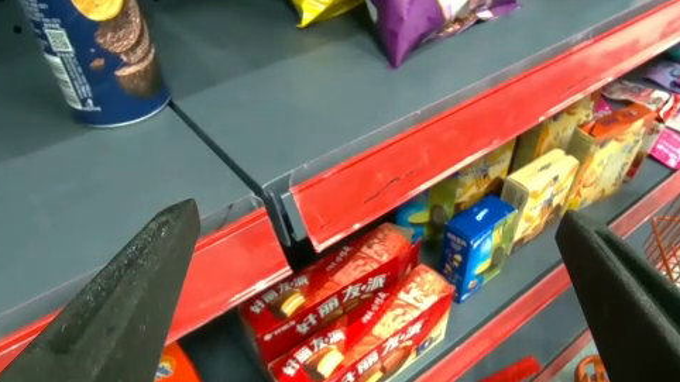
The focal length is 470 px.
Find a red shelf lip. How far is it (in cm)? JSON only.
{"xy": [356, 192], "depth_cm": 27.8}
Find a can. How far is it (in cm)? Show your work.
Location: (89, 23)
Opposite edges: (51, 65), (145, 24)
Size in pixels = √((145 - 51)² + (65 - 24)²) = 103 px
Real size ≈ 5.9 cm
Depth = focal length × real size / size in pixels = 470 × 5.9 / 103 = 26.9 cm
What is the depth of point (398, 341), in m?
0.56
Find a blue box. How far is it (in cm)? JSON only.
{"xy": [477, 241], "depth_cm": 60.7}
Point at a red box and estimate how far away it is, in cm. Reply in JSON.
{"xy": [359, 353], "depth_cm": 52.0}
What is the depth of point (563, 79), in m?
0.36
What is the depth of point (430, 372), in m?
0.62
